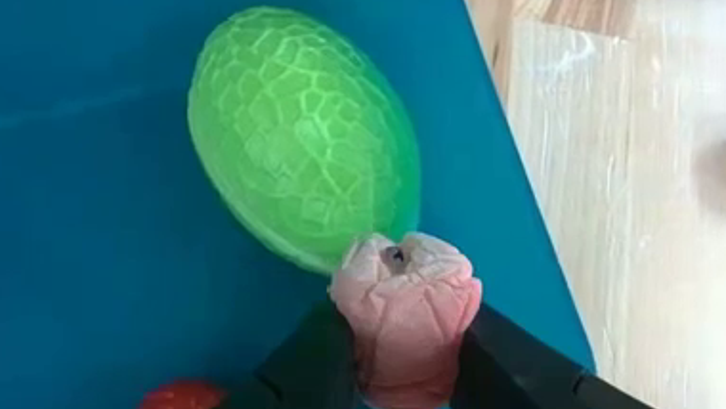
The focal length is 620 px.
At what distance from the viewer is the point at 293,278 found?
17.2cm

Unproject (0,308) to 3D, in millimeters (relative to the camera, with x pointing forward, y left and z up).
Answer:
(159, 94, -27)

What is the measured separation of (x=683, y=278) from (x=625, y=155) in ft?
0.137

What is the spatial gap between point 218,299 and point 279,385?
0.101 metres

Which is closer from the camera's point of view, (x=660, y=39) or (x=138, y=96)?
(x=138, y=96)

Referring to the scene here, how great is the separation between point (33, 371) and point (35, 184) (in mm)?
50

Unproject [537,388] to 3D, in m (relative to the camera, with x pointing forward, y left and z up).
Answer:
(0.071, -0.020, -0.021)

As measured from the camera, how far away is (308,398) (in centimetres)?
6.8

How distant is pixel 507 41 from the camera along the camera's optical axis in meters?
0.204

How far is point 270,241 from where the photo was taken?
0.474 ft

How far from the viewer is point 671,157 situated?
20.3cm

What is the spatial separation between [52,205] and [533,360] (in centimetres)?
13.9

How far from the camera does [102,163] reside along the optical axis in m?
0.172

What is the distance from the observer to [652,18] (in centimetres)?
21.5

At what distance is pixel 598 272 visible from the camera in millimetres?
190

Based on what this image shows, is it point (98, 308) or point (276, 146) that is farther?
point (98, 308)
